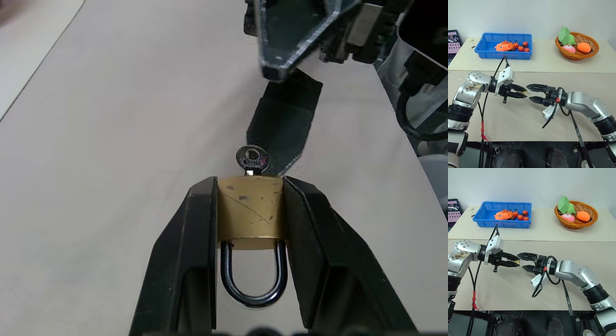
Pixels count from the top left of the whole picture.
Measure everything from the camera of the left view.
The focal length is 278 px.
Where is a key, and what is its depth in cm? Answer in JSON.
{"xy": [251, 158], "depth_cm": 10.5}
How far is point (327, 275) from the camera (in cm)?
6.1
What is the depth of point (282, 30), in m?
0.078
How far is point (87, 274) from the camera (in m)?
0.172
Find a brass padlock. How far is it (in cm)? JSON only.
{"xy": [250, 207], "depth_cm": 8.8}
